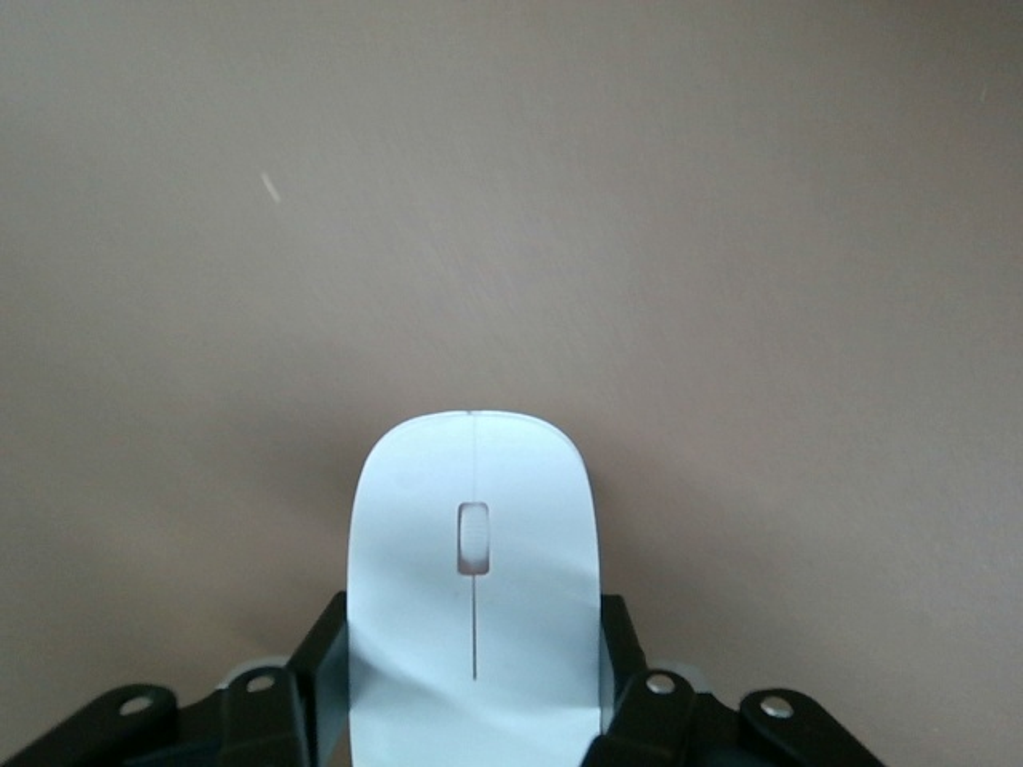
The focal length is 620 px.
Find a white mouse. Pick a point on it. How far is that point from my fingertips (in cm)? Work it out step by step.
Where the fingertips would meet: pixel (477, 624), depth ≈ 16.4 cm
White mouse: pixel (473, 571), depth ≈ 14.0 cm
Ahead = object depth - fingertip depth = 14.0 - 16.4 = -2.4 cm
Right of the fingertips ≈ 0.1 cm
Down from the fingertips ≈ -2.2 cm
Total distance = sqrt(ahead^2 + right^2 + down^2) = sqrt((-2.4)^2 + 0.1^2 + (-2.2)^2) = 3.3 cm
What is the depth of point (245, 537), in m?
0.226
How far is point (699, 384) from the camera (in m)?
0.224
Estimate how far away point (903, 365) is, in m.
0.224
